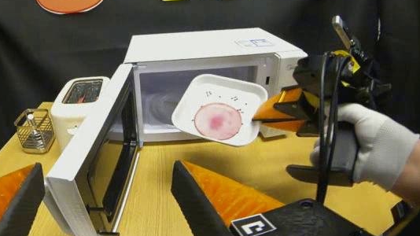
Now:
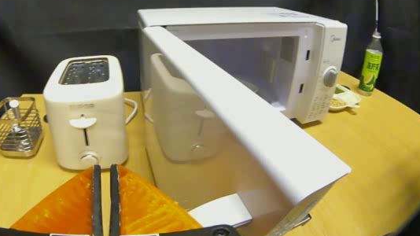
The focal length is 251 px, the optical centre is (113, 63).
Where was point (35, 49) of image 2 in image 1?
[52, 66]
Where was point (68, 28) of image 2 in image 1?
[78, 48]
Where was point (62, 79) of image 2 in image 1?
[66, 98]
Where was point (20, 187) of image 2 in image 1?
hidden
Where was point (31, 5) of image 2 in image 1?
[47, 28]
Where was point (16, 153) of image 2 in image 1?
[33, 150]
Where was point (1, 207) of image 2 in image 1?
hidden
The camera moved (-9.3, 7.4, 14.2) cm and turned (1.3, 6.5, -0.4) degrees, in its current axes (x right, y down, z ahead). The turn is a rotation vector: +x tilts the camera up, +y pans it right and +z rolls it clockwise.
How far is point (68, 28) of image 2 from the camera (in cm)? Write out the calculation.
In image 1: (78, 48)
Lens distortion: too large to triangulate
Depth ≈ 73.8 cm
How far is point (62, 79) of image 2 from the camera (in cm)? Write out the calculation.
In image 1: (66, 98)
Lens distortion: too large to triangulate
Depth ≈ 40.8 cm
